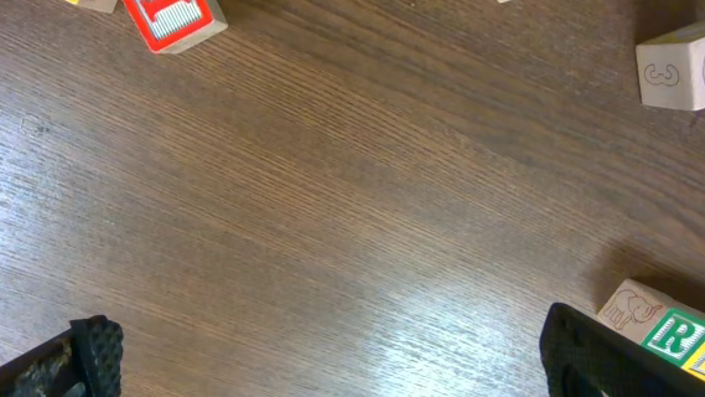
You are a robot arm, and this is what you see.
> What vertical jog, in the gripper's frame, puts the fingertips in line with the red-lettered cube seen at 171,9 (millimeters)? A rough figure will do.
Up: 68 millimetres.
